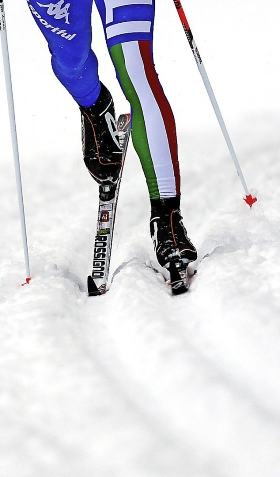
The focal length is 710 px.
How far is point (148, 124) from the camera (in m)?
1.537
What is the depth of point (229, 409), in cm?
115.3
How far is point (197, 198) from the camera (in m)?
2.035
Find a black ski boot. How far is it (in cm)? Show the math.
Pixel: (101, 139)
Edges: (101, 83), (104, 185)
Span in the image = √((104 − 101)² + (185 − 83)²) = 102 px
True span ≈ 26.0 cm
Distance = focal length × true span ÷ span in the image = 710 × 26.0 ÷ 102 = 181.0 cm
